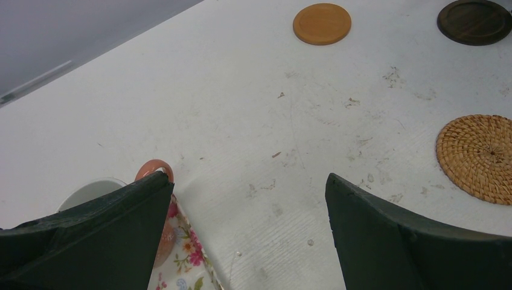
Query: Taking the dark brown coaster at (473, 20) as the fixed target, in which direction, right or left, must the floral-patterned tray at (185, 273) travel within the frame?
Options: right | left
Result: right
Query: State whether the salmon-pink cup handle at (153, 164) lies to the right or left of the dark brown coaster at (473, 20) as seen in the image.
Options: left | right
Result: left
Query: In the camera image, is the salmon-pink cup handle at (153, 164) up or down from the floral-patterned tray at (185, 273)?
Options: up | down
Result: up
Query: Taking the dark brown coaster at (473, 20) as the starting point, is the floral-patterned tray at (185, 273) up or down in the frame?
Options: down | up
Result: down
